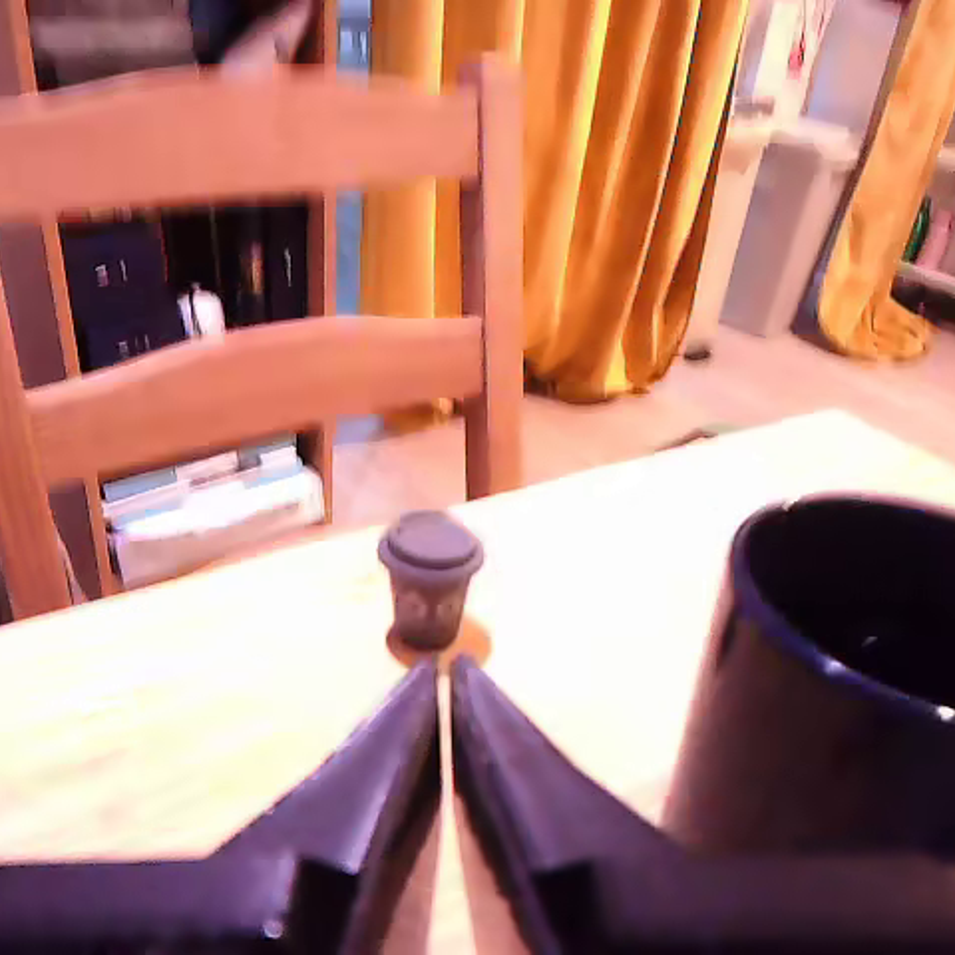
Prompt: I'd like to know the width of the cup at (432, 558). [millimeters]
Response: 28

